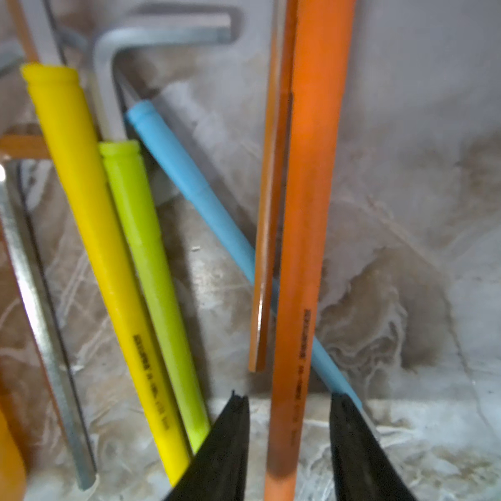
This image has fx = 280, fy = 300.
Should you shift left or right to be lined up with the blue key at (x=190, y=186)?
left
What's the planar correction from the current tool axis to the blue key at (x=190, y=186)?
2.6 cm left / 6.9 cm up
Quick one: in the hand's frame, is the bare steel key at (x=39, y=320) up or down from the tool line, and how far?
3.0 cm up
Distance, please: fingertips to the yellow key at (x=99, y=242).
around 7.5 cm
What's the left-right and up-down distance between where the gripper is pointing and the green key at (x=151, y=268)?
3.8 cm left / 5.0 cm up
